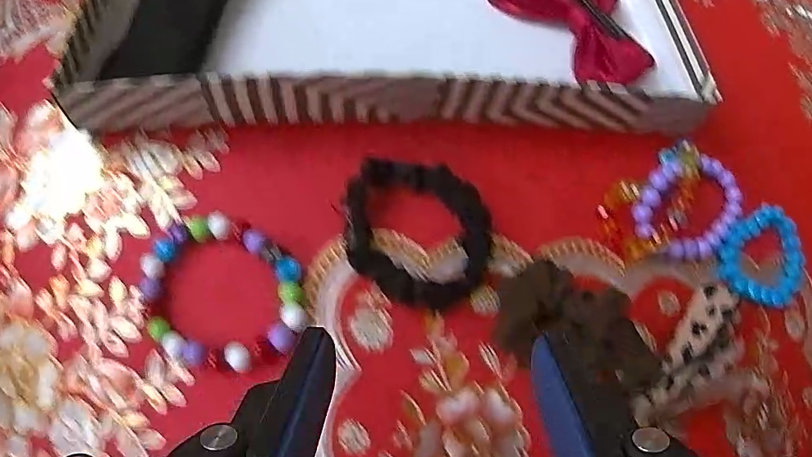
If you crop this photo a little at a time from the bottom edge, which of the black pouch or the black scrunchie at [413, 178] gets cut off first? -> the black scrunchie
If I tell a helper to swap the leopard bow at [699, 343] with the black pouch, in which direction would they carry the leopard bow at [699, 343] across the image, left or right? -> left
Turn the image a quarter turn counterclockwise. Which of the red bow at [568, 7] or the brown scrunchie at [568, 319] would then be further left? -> the red bow
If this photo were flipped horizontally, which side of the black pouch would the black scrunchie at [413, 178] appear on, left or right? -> left
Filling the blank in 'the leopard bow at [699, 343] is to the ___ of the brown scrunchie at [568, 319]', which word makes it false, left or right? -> left
